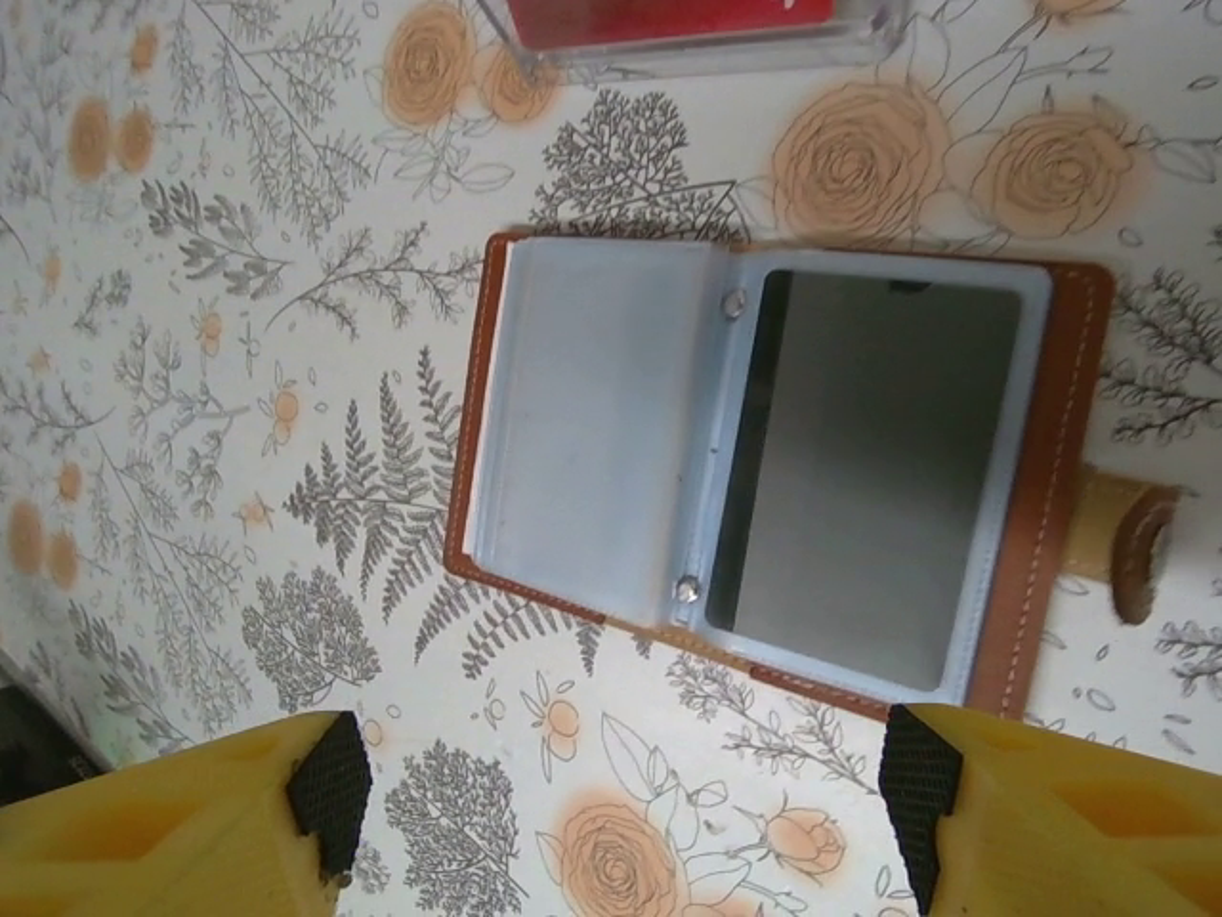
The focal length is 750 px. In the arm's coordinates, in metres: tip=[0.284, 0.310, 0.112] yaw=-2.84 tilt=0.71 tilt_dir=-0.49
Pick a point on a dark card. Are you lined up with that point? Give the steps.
Dark card: pixel (860, 480)
Where the gripper would land, going straight down: (818, 627)
Gap right in the image ≈ 0.010 m
Gap up in the image ≈ 0.032 m
Image right, in the arm's axes = (cos(yaw), sin(yaw)) = (cos(-2.84), sin(-2.84)) = (-0.955, -0.297)
Image up, in the arm's axes = (-sin(yaw), cos(yaw)) = (0.297, -0.955)
Move = gap right × image right + gap up × image up = 0.010 × (-0.955, -0.297) + 0.032 × (0.297, -0.955) = (0.000, -0.034) m
Goal = tip + move = (0.284, 0.310) + (0.000, -0.034) = (0.284, 0.276) m
Length of the move = √(0.000² + (-0.034)²) = 0.034 m
Lined up (within 0.02 m)? 0.034 ≥ 0.02, so no
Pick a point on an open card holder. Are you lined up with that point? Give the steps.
Open card holder: pixel (783, 469)
Where the gripper would land, going straight down: (818, 627)
Gap right in the image ≈ -0.007 m
Gap up in the image ≈ 0.036 m
Image right, in the arm's axes = (cos(yaw), sin(yaw)) = (cos(-2.84), sin(-2.84)) = (-0.955, -0.297)
Image up, in the arm's axes = (-sin(yaw), cos(yaw)) = (0.297, -0.955)
Move = gap right × image right + gap up × image up = -0.007 × (-0.955, -0.297) + 0.036 × (0.297, -0.955) = (0.017, -0.032) m
Goal = tip + move = (0.284, 0.310) + (0.017, -0.032) = (0.301, 0.278) m
Length of the move = √(0.017² + (-0.032)²) = 0.036 m
Lined up (within 0.02 m)? 0.036 ≥ 0.02, so no
